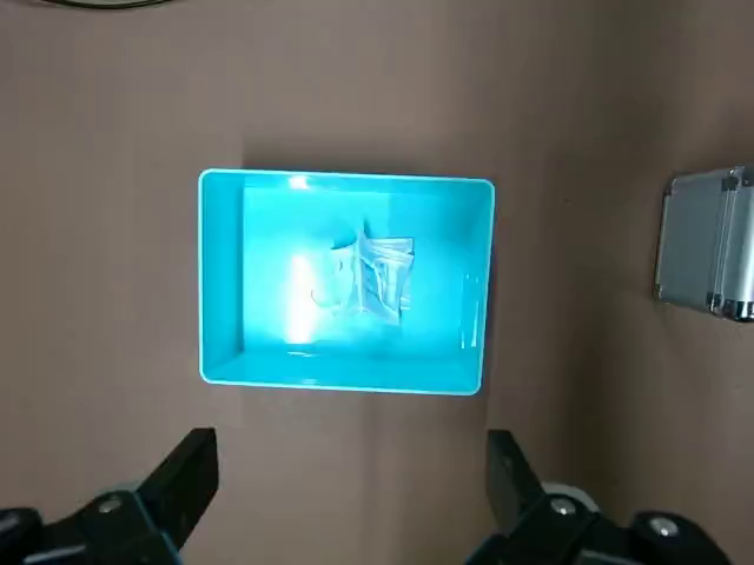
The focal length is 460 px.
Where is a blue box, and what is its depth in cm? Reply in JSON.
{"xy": [265, 336], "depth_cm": 61.5}
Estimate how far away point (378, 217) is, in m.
0.59
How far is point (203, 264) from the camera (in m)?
0.51
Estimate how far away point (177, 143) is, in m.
0.58
